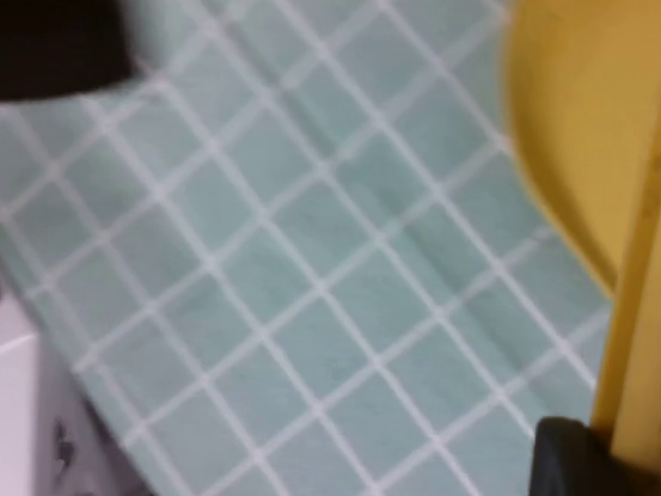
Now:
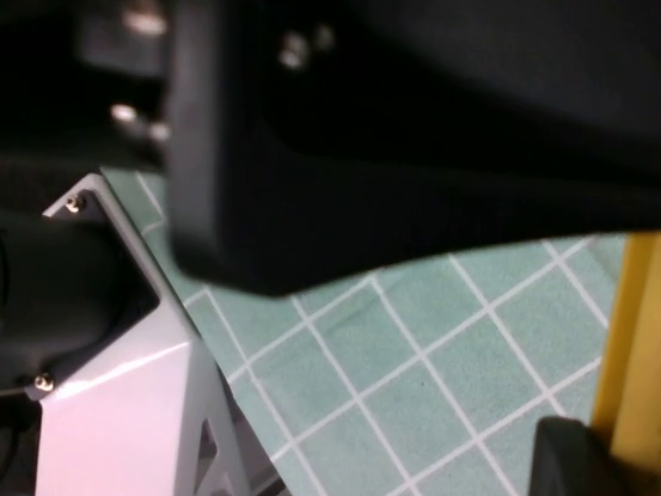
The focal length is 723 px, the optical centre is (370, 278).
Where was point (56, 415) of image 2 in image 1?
out of view
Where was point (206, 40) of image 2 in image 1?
out of view
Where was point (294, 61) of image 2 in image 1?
out of view
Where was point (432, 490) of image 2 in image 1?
[277, 459]
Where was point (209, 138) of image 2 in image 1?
out of view
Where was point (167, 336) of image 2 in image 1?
[11, 330]
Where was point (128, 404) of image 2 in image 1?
out of view
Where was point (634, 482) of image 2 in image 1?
on the gripper
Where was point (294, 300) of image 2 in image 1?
[139, 287]
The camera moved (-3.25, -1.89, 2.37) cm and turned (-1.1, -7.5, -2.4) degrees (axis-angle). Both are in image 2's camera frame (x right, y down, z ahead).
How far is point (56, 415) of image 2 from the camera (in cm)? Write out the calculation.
In image 1: out of view, so can't triangulate
Depth ~ 42.8 cm
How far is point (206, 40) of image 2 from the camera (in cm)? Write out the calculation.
In image 1: out of view, so can't triangulate
Depth ~ 5.2 cm
